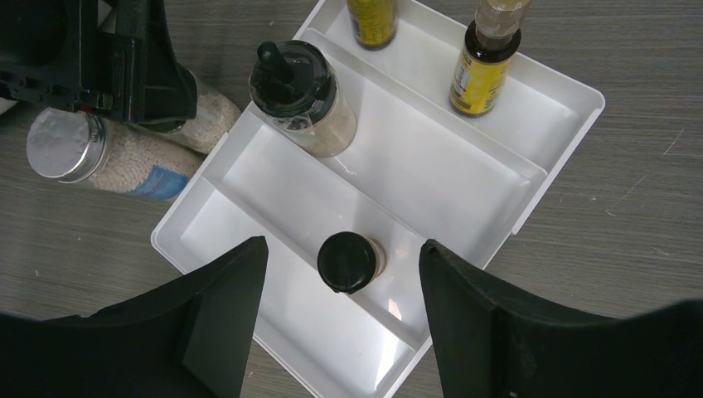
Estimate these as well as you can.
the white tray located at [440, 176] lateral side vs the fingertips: right
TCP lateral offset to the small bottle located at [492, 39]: 0.096 m to the right
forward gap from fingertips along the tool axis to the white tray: 0.157 m
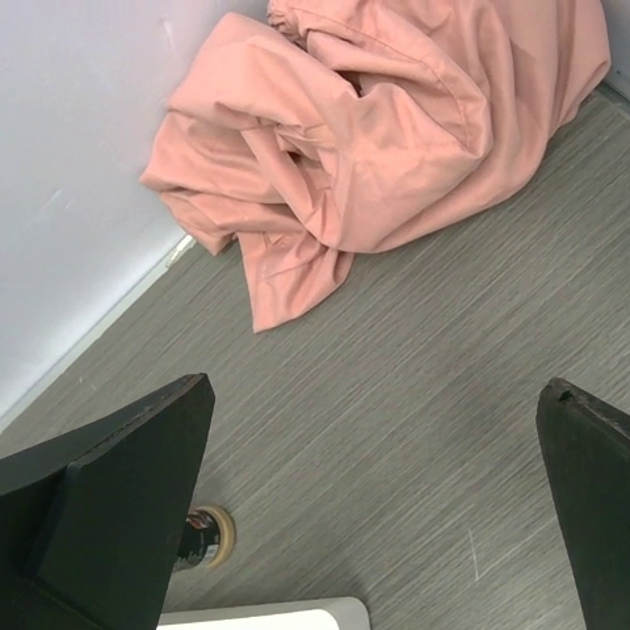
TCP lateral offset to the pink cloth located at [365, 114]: 0.004 m to the left
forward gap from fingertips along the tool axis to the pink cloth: 0.194 m
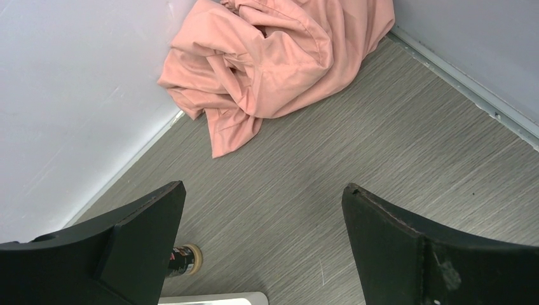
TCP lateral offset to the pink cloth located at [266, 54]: 0.004 m to the right
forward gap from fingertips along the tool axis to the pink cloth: 0.188 m
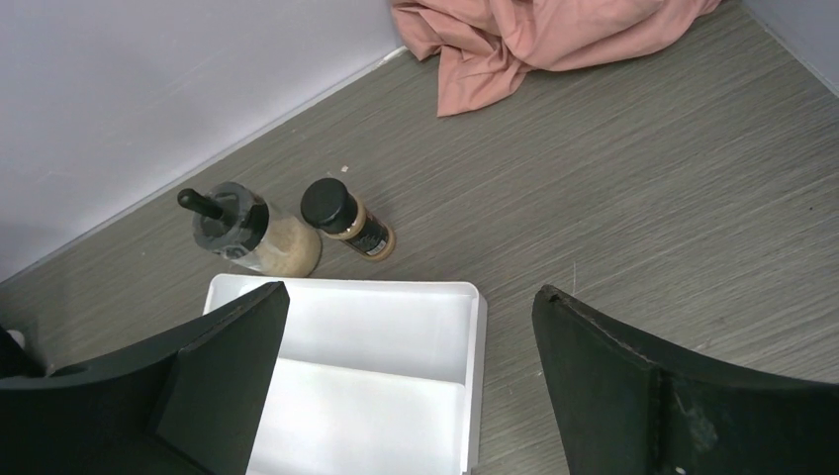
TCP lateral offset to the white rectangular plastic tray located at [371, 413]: 0.033 m to the left
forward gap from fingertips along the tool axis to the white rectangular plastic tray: 0.041 m
